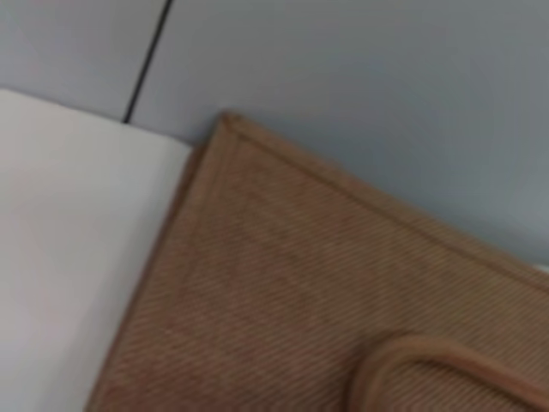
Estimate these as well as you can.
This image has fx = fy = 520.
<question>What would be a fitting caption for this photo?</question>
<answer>A brown woven bag with a rounded handle beside a white surface and grey panels.</answer>
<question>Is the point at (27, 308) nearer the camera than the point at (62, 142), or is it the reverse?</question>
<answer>the point at (27, 308)</answer>
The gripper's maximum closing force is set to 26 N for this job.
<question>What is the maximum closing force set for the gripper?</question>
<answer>The maximum closing force is set to 26 N.</answer>
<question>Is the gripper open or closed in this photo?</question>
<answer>The gripper's fingers can't be seen, so there's no way to tell whether it is open or closed.</answer>
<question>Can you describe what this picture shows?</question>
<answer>It is a slightly blurry view of a brown, coarsely woven bag with a curved handle, with a plain white surface to its left and smooth grey panels split by a dark seam above.</answer>
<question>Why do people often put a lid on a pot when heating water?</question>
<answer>A lid traps heat and steam, so the water boils sooner and uses less energy.</answer>
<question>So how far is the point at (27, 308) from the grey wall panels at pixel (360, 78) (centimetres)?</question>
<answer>20.7cm</answer>
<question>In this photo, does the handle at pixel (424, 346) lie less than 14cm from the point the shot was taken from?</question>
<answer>no</answer>
